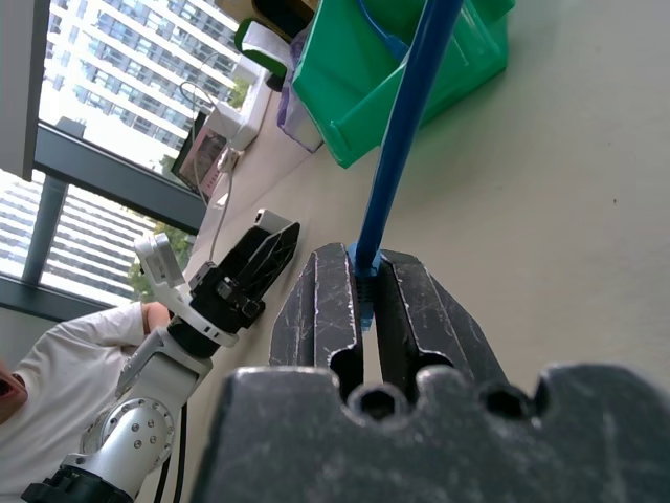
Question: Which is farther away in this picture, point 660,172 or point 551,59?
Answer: Point 551,59

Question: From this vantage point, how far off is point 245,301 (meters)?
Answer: 0.34 m

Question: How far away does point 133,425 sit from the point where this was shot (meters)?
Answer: 0.31 m

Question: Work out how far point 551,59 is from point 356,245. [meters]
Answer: 0.17 m

